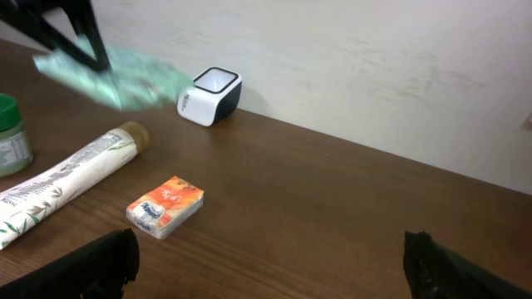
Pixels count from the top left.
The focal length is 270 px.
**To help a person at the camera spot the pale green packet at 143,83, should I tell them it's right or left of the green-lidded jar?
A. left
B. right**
B.

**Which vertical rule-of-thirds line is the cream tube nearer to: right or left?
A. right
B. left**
B.

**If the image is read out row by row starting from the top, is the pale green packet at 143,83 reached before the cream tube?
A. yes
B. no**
A.

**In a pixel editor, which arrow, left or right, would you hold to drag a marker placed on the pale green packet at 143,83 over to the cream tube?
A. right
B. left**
B.

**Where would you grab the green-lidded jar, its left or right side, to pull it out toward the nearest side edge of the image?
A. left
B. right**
A.

